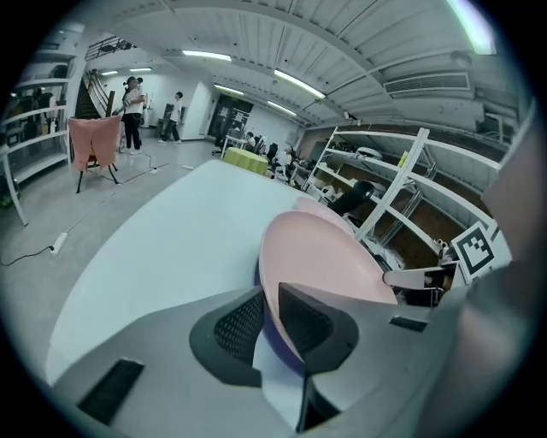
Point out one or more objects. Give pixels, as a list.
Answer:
- blue plate [275,341]

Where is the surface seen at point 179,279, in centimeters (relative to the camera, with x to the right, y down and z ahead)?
(-11.5, 7.6, 12.9)

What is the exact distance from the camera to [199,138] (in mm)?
5223

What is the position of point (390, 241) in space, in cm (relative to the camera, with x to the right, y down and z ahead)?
(166.0, 33.8, 144.4)

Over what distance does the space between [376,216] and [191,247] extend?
162.6 centimetres

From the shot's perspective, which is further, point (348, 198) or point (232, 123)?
point (232, 123)

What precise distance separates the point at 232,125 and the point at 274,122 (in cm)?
209.4

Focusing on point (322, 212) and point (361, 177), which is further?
point (361, 177)

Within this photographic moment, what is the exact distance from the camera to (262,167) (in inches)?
67.03

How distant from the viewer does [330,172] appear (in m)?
2.270

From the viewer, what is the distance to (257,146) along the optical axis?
5058 mm

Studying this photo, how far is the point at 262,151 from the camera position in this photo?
17.404ft

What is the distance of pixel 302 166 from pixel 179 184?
15.674 ft

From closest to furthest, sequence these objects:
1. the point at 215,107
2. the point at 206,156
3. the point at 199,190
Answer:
the point at 199,190, the point at 206,156, the point at 215,107

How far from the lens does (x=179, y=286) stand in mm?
123

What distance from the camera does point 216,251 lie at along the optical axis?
7.52 inches

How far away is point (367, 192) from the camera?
122.3 cm

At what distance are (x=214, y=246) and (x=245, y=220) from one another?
0.360 feet
